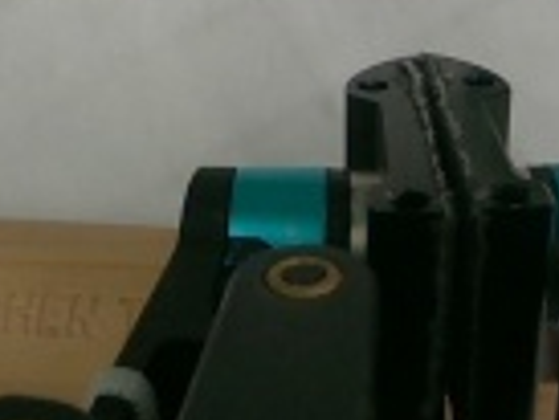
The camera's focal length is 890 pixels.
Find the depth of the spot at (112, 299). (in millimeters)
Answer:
~91 mm
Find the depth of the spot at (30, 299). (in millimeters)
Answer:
~95 mm
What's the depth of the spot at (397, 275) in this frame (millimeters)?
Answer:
~76 mm
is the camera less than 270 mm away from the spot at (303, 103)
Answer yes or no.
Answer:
yes
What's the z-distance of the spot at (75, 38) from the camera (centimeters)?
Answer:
~13.2 cm
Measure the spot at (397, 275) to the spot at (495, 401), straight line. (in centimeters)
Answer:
~1.4 cm
